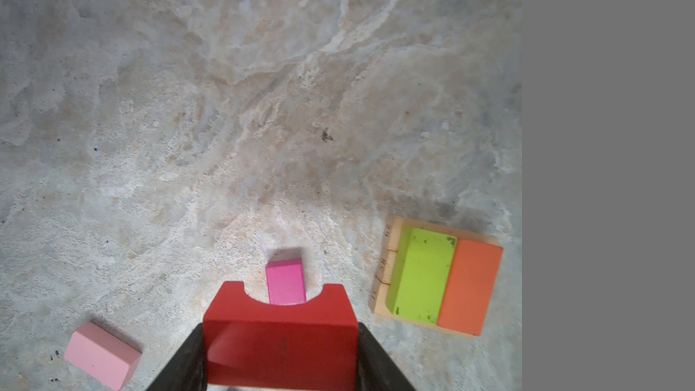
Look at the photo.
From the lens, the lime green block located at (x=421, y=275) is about 151 millimetres away.
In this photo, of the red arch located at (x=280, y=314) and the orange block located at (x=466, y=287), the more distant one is the orange block.
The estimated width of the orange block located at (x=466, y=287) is 29 millimetres.
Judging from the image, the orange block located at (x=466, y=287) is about 59 millimetres long.
